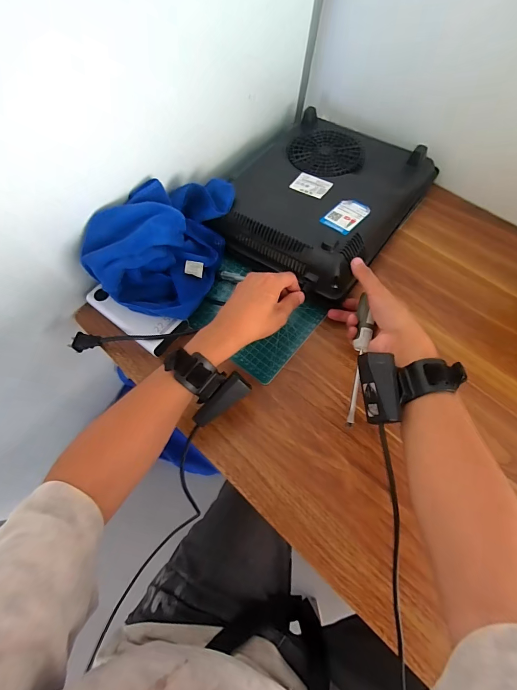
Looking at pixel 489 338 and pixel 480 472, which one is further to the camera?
pixel 489 338

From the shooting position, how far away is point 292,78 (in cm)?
57.7

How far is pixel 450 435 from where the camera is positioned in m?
0.30

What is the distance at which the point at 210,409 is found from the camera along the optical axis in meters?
0.37

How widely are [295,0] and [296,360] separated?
0.52 metres

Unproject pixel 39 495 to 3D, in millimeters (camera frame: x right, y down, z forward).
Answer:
(-187, 128, 286)

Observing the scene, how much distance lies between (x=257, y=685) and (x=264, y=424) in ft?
0.81

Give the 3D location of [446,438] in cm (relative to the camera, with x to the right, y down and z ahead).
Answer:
(16.7, 8.3, 29.7)

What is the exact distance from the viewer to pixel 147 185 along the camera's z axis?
445mm

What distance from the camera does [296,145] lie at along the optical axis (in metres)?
0.56

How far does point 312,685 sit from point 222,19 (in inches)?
34.69

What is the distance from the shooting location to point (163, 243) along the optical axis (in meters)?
0.43

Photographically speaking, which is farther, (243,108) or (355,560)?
(243,108)

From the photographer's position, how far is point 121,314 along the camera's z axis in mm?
473

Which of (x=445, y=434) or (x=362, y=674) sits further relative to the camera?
(x=362, y=674)

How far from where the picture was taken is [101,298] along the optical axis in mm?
484

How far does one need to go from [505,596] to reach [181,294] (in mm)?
438

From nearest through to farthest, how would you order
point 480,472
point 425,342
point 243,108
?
point 480,472 < point 425,342 < point 243,108

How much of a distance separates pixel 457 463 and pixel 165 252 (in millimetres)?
398

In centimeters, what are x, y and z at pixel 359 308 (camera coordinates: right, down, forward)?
(13.3, -4.7, 44.0)

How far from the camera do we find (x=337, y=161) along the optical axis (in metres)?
0.54

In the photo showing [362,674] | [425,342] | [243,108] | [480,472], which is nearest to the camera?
[480,472]

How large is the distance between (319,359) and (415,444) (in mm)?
176
